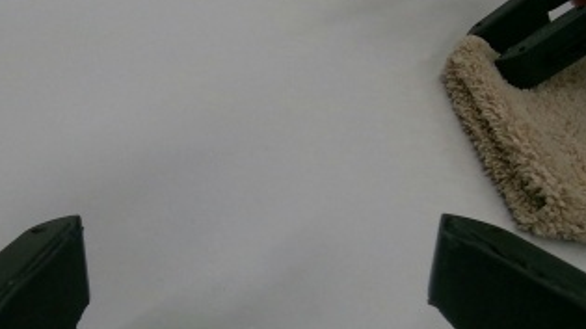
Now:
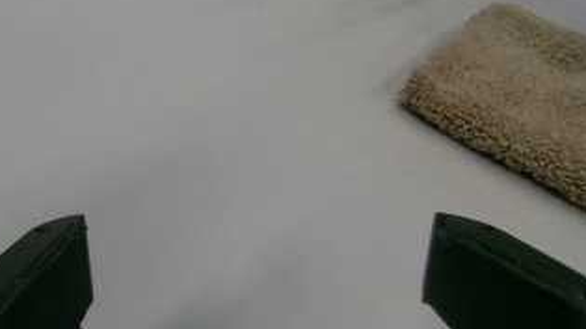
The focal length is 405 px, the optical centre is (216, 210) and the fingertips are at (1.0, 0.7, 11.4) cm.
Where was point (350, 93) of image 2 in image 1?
[391, 69]
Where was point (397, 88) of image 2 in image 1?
[441, 62]
